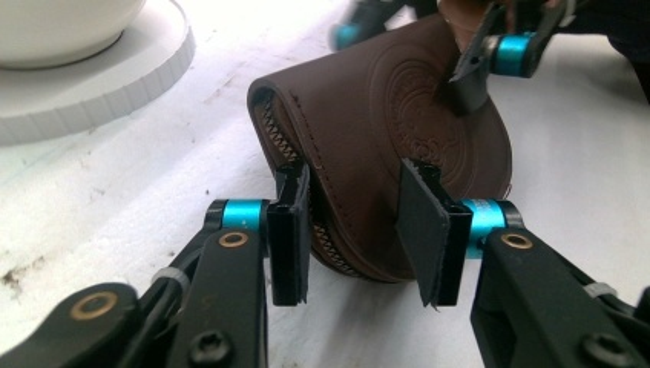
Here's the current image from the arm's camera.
In this image, the depth of the spot at (434, 249) is roughly 3.1 in.
The pouch at (399, 115) lies at roughly 4.7 in from the camera.
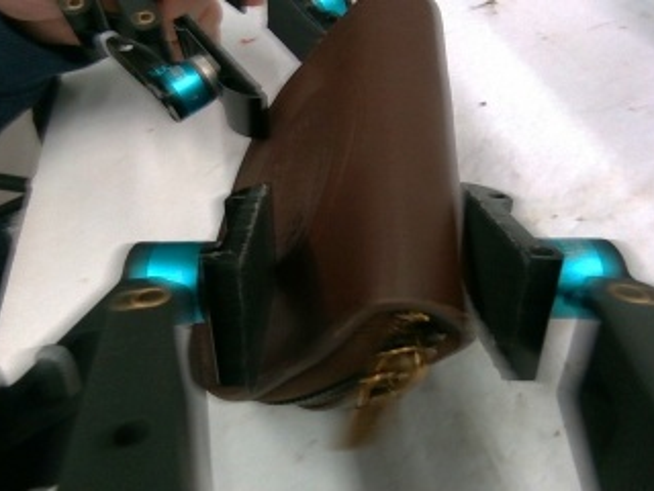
In this image, the depth of the spot at (346, 150) is roughly 3.9 in.
The pouch at (356, 162) lies at roughly 3.7 in from the camera.
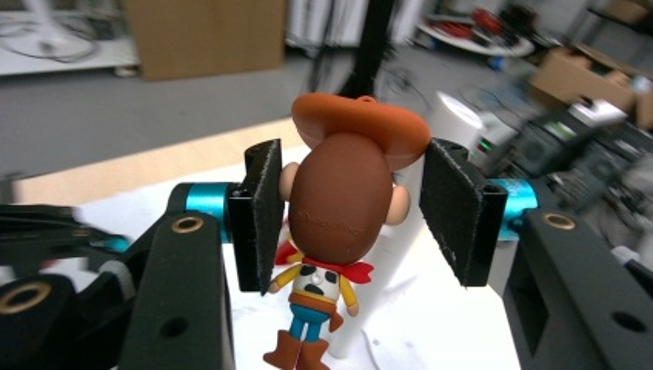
In this image, the depth of the brown hat at (379, 121) is roughly 3.9 in.
The spot at (616, 156) lies at roughly 46.8 in from the camera.
